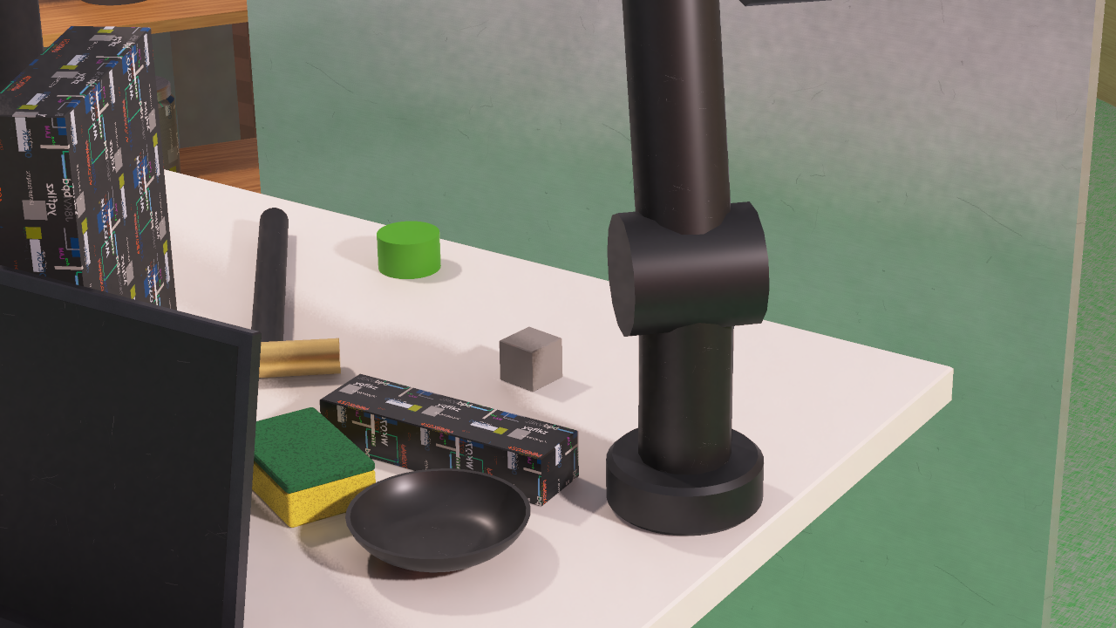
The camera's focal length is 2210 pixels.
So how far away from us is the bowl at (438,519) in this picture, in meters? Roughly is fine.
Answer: About 1.4 meters.
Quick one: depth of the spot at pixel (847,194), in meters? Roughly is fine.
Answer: About 1.9 meters.
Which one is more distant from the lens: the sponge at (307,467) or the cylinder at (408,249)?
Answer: The cylinder.
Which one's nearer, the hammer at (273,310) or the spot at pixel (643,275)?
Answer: The spot at pixel (643,275).
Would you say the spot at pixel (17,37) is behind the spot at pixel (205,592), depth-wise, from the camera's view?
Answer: Yes.
